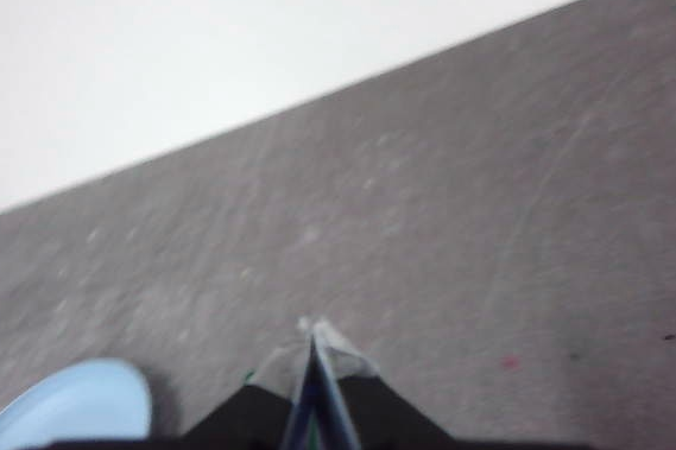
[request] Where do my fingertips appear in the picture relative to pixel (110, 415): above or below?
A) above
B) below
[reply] A
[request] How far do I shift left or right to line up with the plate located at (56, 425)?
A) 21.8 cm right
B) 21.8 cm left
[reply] B
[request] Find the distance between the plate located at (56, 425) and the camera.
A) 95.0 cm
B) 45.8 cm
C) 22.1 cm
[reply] B
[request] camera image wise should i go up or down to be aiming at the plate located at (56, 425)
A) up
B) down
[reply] B
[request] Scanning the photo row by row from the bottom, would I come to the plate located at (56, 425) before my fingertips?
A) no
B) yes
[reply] B
